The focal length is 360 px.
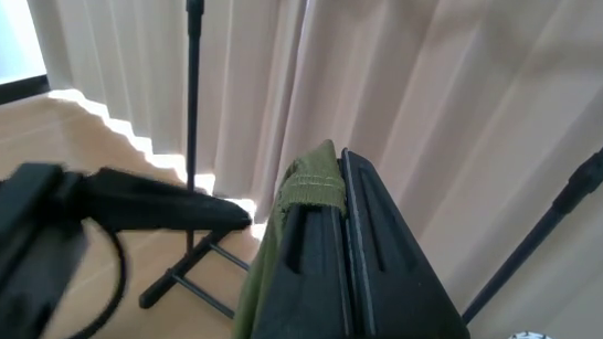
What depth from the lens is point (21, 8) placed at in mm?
1510

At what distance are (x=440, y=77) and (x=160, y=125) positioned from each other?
988 mm

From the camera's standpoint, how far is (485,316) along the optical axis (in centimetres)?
101.0

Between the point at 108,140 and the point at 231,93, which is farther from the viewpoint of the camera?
the point at 108,140

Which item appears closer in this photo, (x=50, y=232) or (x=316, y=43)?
(x=50, y=232)

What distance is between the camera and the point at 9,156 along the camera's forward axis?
1363 millimetres

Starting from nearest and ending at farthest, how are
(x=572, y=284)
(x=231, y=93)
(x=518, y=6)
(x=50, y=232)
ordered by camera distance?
1. (x=50, y=232)
2. (x=518, y=6)
3. (x=572, y=284)
4. (x=231, y=93)

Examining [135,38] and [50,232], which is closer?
[50,232]

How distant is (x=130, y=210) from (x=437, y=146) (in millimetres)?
787

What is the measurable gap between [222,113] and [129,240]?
0.514 metres

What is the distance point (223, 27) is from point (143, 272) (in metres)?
0.758

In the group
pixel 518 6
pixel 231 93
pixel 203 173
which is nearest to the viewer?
pixel 518 6

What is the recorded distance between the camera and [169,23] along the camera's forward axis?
1.081 m

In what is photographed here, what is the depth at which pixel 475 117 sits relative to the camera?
78.1 cm

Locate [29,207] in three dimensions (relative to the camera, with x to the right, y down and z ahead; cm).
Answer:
(-12.2, 1.7, 16.3)

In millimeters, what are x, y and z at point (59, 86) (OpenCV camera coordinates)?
(-1071, -367, 1607)

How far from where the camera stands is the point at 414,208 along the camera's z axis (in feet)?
3.159

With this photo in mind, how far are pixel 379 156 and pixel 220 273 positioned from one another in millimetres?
608

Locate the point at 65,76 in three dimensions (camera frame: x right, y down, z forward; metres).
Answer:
(-1.007, -0.397, 1.554)

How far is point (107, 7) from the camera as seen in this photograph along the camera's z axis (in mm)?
1177

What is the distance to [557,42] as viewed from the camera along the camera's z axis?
648 millimetres

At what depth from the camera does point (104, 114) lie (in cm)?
151.8

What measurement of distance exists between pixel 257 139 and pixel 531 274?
0.848 meters
